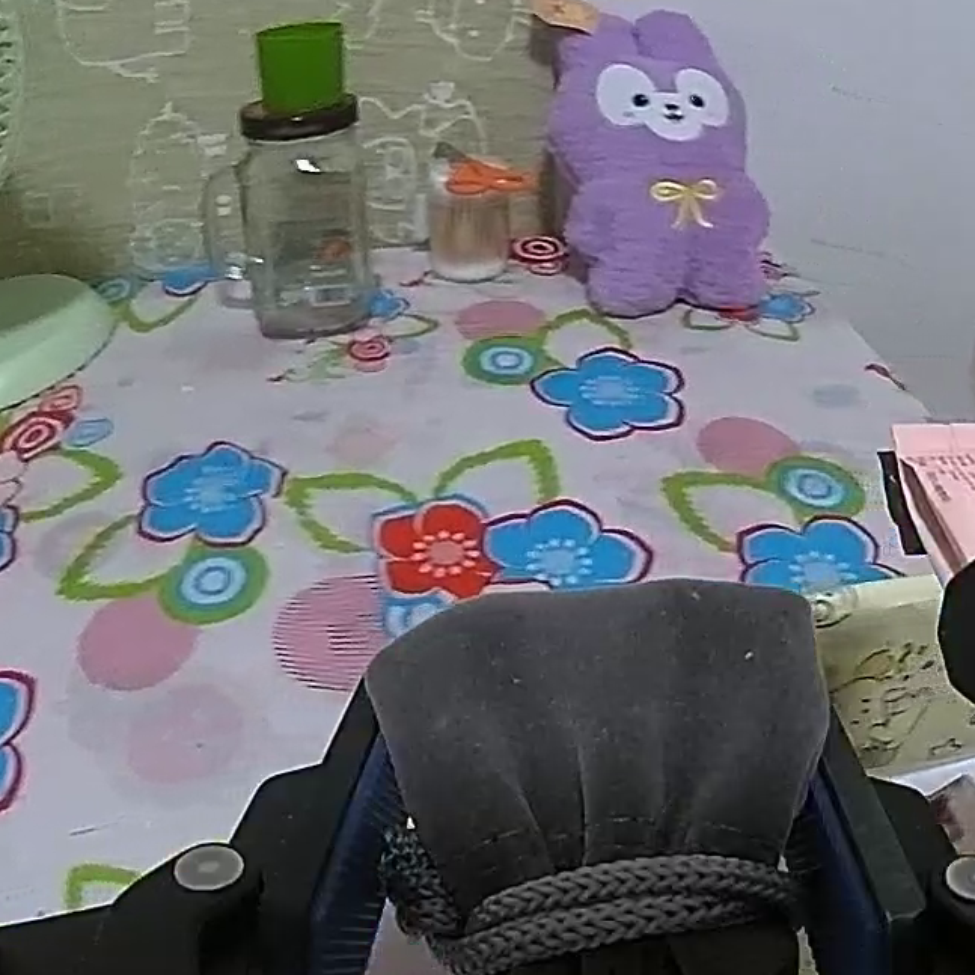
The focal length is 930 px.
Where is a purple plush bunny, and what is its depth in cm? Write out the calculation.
Position in the image: (668, 172)
Endpoints: (547, 159), (748, 159)
Size in pixels = 748 - 547 = 201 px
Physical size: about 13.5 cm
Depth = focal length * physical size / size in pixels = 930 * 13.5 / 201 = 62.5 cm
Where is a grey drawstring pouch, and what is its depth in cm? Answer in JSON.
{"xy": [600, 760], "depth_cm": 8.8}
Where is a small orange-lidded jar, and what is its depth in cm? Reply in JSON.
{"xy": [472, 225], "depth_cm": 60.9}
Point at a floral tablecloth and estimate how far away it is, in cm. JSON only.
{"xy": [50, 549], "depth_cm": 38.7}
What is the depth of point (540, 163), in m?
0.680
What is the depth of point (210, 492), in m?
0.428
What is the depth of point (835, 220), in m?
0.766
